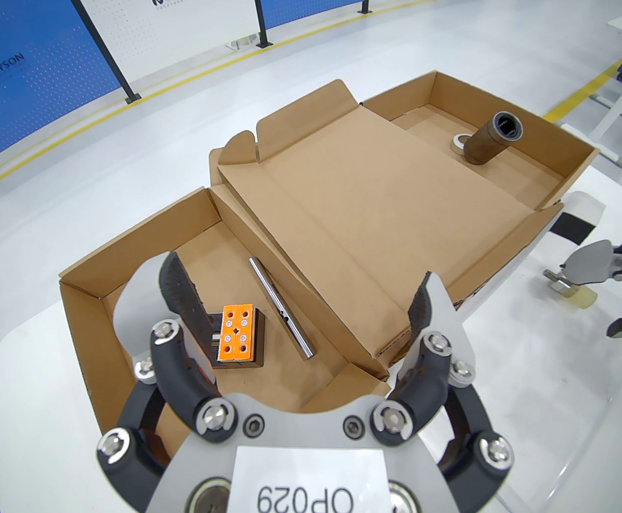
Operator: the depth at the cardboard box @ column 370, row 203?
Robot: Roughly 30.2cm.
Operator: Give me the direct distance from the cardboard box @ column 370, row 203 to the surface at column 430, row 143.
Robot: Roughly 25.6cm.
Operator: When you look at this picture and think about how far things are from the camera, which would you say is nearer, the surface at column 372, row 121 or the surface at column 430, row 143?
Robot: The surface at column 372, row 121.
